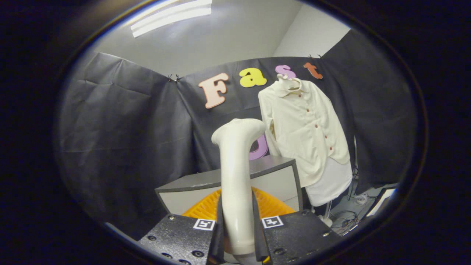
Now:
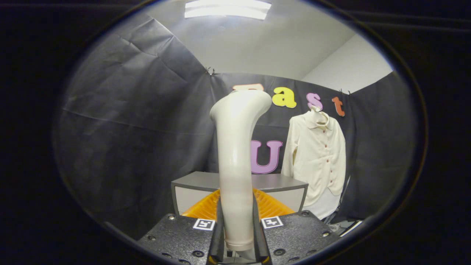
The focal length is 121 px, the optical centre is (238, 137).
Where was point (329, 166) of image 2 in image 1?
[321, 131]
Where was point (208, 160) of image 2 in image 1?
[197, 161]
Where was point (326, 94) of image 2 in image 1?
[296, 63]
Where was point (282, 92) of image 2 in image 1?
[248, 73]
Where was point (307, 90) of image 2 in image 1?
[274, 64]
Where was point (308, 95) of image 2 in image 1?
[276, 68]
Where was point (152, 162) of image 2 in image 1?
[140, 176]
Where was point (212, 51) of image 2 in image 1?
[173, 59]
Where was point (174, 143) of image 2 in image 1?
[155, 154]
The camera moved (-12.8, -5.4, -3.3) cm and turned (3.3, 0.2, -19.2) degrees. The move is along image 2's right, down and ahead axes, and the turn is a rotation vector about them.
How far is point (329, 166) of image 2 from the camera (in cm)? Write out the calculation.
Match in image 1: (321, 131)
Lens distortion: too large to triangulate
Estimated depth ≈ 51.4 cm
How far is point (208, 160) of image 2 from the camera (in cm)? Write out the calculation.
Match in image 1: (197, 161)
Lens distortion: too large to triangulate
Estimated depth ≈ 80.9 cm
